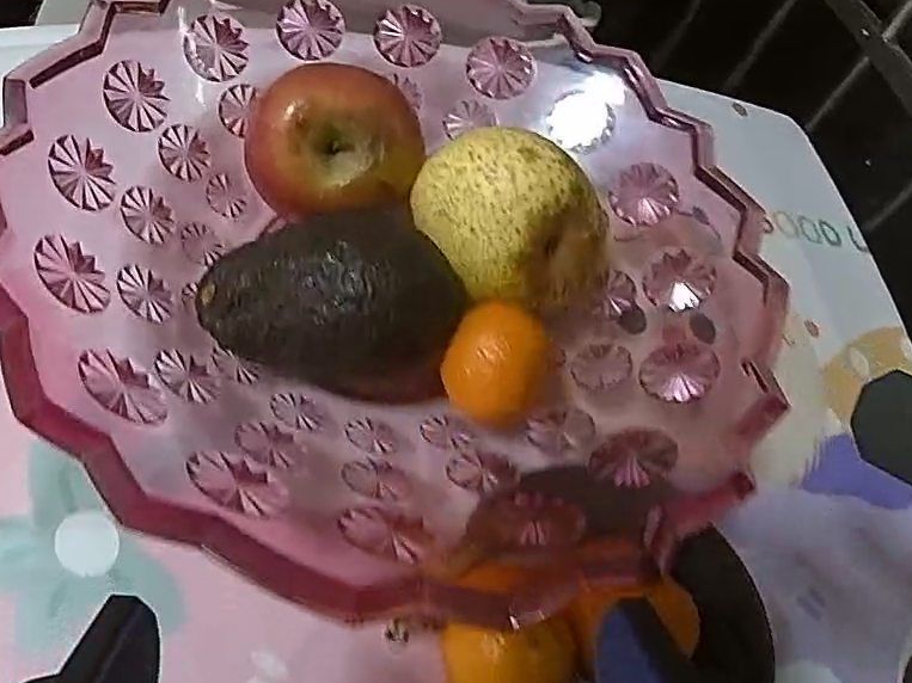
For the quickest grab of the pink scalloped plate at (110, 190), should the gripper parked at the right or left edge of the picture be used?

left

If the robot must push one through a tight opening, which is the riskier choice, the pink scalloped plate at (110, 190) or the dark avocado?

the pink scalloped plate

If a gripper can open just wide enough to grasp the dark avocado, can it open wide enough to grasp the pink scalloped plate at (110, 190)?

no

